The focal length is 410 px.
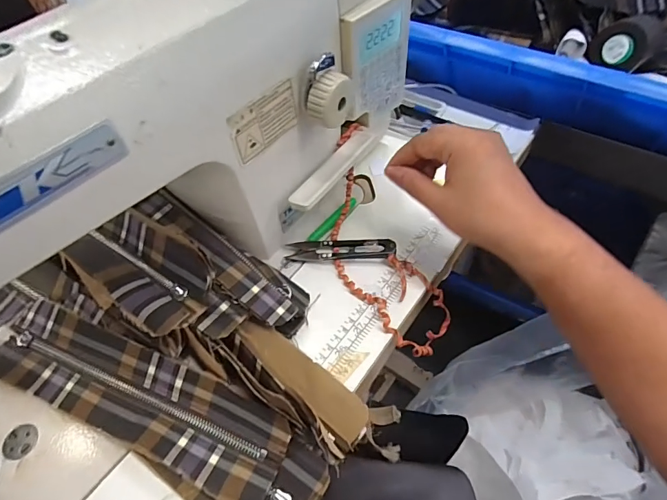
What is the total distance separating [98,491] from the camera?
0.28 meters

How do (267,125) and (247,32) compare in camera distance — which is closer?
(247,32)

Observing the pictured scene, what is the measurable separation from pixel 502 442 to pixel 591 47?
2.284 feet

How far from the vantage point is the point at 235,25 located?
24.5cm

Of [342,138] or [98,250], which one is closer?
[98,250]

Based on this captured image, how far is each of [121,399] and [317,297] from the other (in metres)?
0.17

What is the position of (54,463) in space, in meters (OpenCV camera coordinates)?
(-0.199, 0.152, 0.294)

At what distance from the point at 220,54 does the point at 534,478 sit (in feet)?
2.90

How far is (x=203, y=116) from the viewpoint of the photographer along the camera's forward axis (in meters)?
0.25

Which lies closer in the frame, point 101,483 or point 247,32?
point 247,32

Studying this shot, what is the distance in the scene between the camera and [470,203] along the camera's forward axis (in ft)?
0.94

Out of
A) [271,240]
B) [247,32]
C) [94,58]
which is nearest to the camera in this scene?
[94,58]

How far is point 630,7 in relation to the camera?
535 millimetres

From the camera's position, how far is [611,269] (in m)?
0.27

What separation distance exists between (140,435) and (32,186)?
18.7 cm

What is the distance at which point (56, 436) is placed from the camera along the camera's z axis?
0.30m

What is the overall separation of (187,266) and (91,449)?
146mm

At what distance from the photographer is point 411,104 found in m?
0.51

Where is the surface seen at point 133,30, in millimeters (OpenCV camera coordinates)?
(-107, -118, 221)

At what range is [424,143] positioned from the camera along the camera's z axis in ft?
1.05

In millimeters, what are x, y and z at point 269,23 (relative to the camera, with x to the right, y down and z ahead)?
(-41, -146, 265)

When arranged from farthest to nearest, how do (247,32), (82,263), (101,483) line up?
(82,263), (101,483), (247,32)

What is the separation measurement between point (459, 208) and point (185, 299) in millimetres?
213
